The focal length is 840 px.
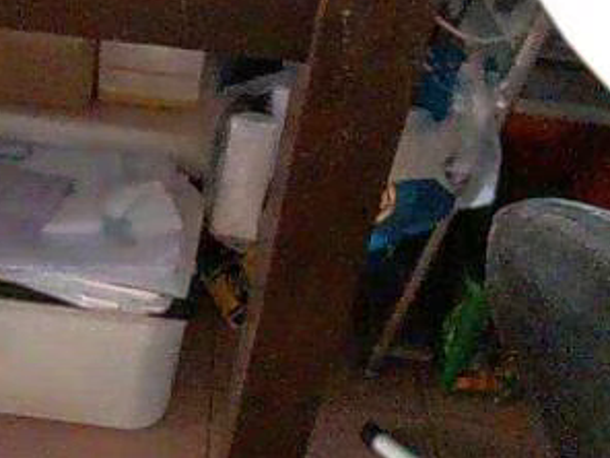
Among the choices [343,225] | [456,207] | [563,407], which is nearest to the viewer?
[563,407]

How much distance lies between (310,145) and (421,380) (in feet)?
2.26

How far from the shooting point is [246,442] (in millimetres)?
665

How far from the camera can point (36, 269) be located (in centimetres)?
79.5

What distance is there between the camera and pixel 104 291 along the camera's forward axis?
0.80 meters

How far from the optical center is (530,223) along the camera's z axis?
101 mm

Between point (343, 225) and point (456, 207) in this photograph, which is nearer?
point (343, 225)

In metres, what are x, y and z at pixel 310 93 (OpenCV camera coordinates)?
(0.002, -0.075, 0.467)

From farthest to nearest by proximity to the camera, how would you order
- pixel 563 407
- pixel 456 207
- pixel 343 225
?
pixel 456 207 → pixel 343 225 → pixel 563 407

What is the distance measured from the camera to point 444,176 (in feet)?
2.65

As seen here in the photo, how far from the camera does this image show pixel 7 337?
837 mm

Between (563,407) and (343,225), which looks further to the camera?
(343,225)

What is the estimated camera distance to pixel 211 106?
1012 mm

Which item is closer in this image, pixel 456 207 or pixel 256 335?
pixel 256 335

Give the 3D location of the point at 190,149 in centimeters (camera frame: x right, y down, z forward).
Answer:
(-13.1, -9.2, 95.7)

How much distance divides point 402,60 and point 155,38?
0.439 ft

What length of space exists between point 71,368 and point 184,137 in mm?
287

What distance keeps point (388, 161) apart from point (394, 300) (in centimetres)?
60.0

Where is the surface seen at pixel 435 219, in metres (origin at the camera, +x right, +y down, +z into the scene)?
(0.119, -0.010, 0.810)

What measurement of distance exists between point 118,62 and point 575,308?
0.91 metres

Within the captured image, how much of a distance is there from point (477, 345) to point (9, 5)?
73.2 cm

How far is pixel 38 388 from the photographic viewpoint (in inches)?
35.05

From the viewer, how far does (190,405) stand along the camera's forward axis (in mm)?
1012
